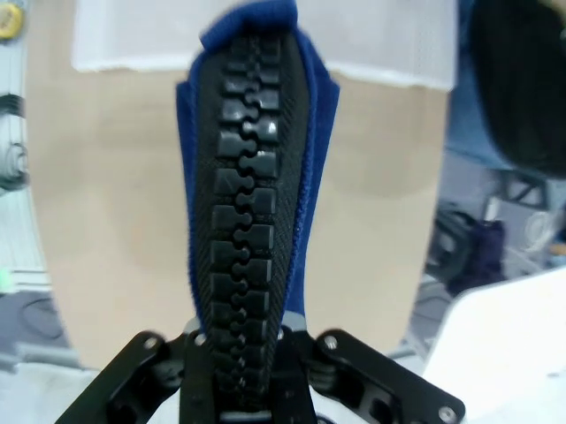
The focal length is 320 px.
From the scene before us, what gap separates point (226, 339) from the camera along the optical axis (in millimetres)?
74

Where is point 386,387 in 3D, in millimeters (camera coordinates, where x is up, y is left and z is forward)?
(-50, -33, 85)

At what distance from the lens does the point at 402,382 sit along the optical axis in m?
0.085

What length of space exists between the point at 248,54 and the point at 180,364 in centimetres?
9.4

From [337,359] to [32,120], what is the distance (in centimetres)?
44.1

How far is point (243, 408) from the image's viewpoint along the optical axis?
0.079 metres

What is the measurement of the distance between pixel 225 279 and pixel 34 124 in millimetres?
419

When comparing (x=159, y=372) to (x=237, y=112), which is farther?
(x=159, y=372)

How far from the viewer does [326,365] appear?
9.9 cm

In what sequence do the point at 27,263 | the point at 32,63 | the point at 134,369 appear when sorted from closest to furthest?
the point at 134,369 → the point at 32,63 → the point at 27,263

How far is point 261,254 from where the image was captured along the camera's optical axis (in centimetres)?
6.8

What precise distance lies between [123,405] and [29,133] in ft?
1.342

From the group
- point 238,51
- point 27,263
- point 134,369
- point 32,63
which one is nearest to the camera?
point 238,51

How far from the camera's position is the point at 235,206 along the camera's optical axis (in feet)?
0.214

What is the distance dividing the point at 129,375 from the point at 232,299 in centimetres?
4.8

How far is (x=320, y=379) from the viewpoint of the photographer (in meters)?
0.103

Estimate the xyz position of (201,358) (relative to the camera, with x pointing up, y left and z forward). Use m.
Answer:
(-0.043, 0.024, 0.093)

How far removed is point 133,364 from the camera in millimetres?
89

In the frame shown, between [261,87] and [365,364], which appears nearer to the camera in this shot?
[261,87]

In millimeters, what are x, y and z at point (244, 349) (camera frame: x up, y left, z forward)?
(-31, 8, 74)

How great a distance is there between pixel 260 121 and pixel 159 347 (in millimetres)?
80

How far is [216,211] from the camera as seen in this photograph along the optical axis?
65 mm
